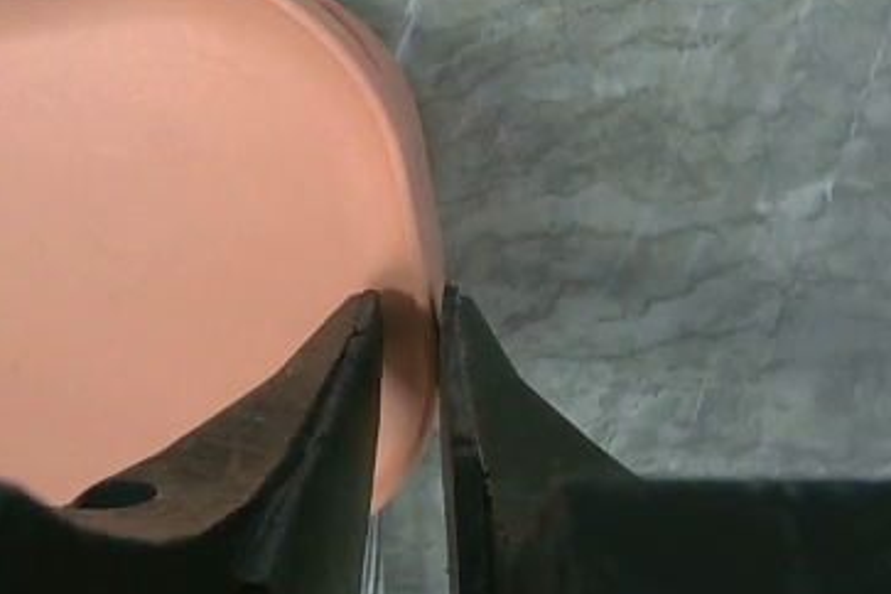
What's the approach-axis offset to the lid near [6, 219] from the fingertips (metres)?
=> 0.011 m.
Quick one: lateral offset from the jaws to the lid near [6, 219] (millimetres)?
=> 62 mm left.
